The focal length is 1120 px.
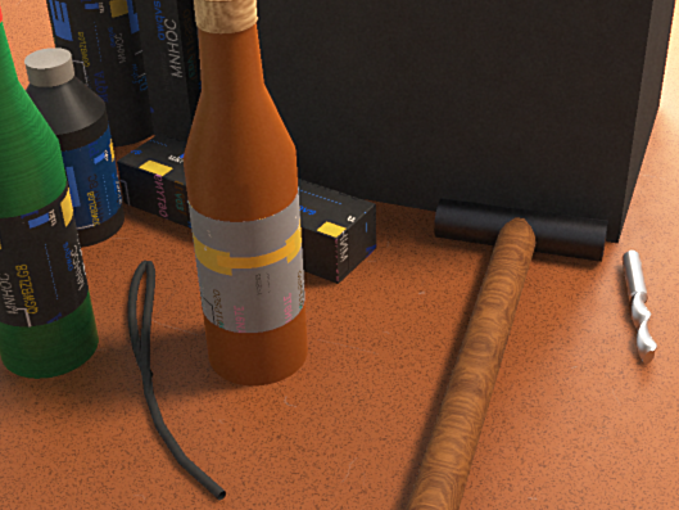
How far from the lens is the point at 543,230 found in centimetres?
73.0

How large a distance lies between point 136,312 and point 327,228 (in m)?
0.132

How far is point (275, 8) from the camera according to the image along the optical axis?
74.3 centimetres

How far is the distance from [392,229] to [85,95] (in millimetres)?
225

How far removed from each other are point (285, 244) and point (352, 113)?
19.3 centimetres

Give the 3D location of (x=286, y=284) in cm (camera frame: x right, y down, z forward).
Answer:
(-2.9, 1.6, 61.8)

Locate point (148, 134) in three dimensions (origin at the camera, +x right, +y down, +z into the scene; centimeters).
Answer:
(-15.2, -9.6, 88.7)

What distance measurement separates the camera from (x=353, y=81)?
2.473ft

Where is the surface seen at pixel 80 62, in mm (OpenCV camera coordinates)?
(-195, -145, 838)

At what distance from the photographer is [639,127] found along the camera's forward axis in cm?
74.2

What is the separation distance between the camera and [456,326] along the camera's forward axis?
688mm

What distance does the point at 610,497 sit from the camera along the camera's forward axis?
1.884 ft

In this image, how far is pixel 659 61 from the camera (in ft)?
2.619

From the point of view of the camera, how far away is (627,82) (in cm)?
68.6

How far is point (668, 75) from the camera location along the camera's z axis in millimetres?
946
